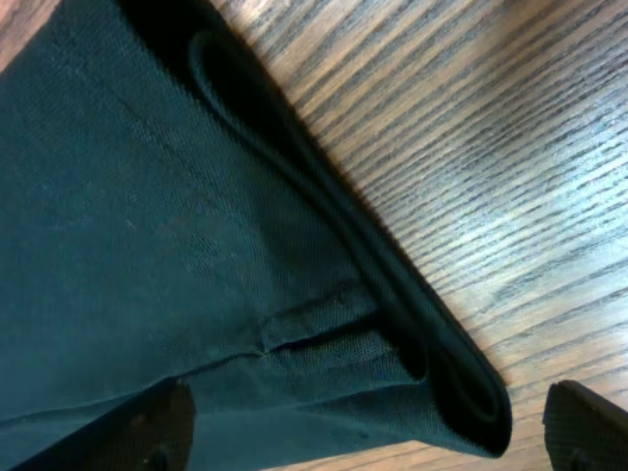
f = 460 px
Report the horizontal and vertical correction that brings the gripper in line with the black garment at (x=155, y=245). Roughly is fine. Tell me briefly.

7 cm to the left and 1 cm up, roughly.

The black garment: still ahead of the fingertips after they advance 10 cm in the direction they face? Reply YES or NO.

NO

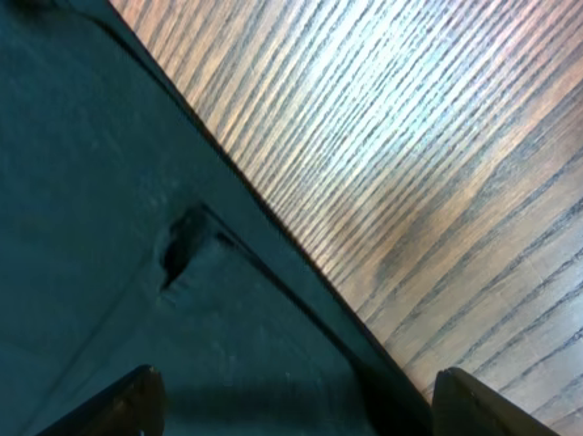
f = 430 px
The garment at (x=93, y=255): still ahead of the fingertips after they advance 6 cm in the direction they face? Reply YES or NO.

YES

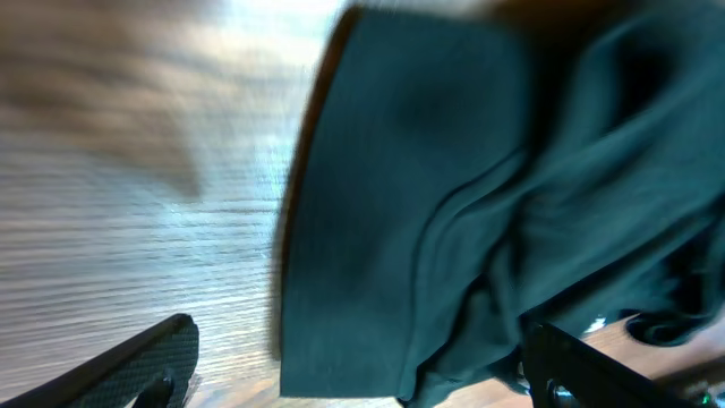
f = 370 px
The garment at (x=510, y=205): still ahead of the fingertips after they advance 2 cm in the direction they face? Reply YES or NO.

YES

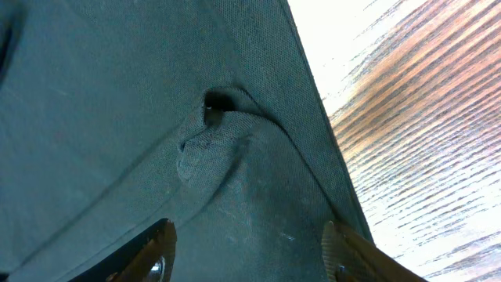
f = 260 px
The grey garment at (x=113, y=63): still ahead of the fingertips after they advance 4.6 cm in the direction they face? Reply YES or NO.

YES

